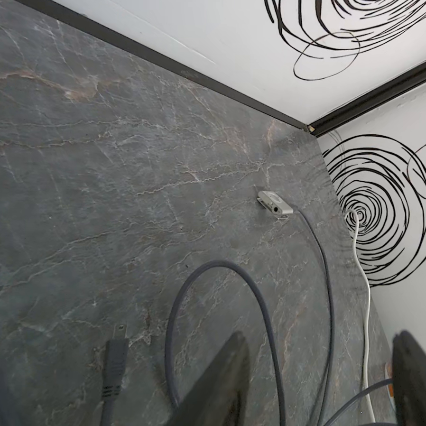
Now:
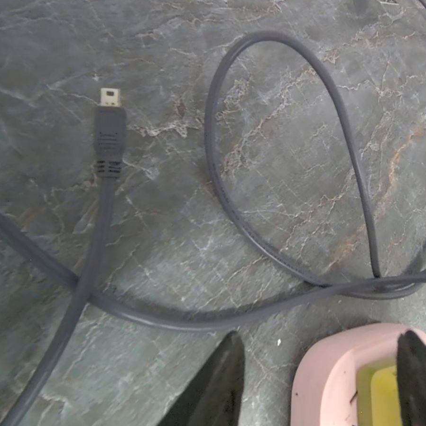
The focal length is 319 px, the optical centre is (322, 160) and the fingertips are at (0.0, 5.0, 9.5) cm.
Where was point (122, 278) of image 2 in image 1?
out of view
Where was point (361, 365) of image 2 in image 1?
out of view
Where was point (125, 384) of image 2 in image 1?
out of view
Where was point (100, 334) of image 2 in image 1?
out of view
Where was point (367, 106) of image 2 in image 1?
[268, 295]
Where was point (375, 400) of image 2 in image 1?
out of view
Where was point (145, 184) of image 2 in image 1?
[119, 394]
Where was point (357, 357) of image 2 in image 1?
out of view
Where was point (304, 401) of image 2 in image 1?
out of view
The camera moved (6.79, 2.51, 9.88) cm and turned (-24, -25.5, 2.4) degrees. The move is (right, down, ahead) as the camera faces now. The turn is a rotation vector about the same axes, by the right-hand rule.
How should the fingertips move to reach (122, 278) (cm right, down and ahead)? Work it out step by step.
Match in image 1: out of view, so can't triangulate
Depth by eye ~ 13.6 cm
Right of the camera ~ -8.6 cm
Down from the camera ~ 4.7 cm
From the fingertips = (right, down, depth) - fingertips = (-8.6, 4.7, 13.6) - (0.0, 5.0, 9.5) = (-8.6, -0.3, 4.1) cm
Between the fingers? no
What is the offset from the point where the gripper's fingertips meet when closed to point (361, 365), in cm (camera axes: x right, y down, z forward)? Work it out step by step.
Match in image 1: out of view, so can't triangulate
Depth by eye ~ 16.9 cm
Right of the camera ~ 2.1 cm
Down from the camera ~ 10.1 cm
From the fingertips = (right, down, depth) - fingertips = (2.1, 10.1, 16.9) - (0.0, 5.0, 9.5) = (2.1, 5.1, 7.4) cm
Between the fingers? no
